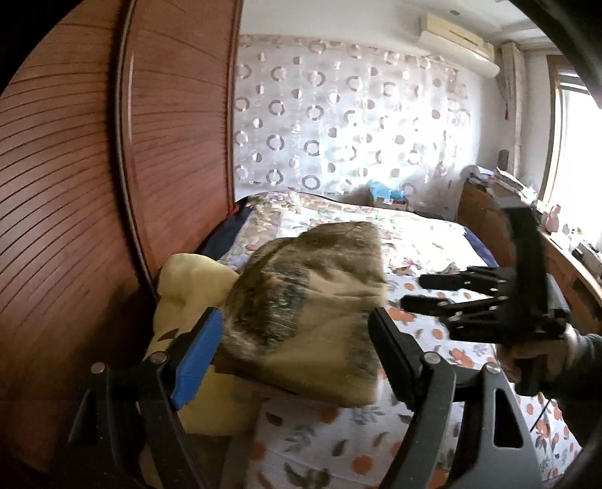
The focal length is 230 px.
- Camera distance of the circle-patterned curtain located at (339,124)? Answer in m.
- 1.654 m
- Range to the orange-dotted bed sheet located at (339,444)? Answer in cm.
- 14.5 cm
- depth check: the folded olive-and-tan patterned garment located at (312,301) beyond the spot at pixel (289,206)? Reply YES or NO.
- NO
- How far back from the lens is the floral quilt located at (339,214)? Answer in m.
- 1.210 m
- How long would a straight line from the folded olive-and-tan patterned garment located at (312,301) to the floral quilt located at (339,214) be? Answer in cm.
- 105.3 cm
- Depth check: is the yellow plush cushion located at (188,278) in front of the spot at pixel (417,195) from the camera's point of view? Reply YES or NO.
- YES
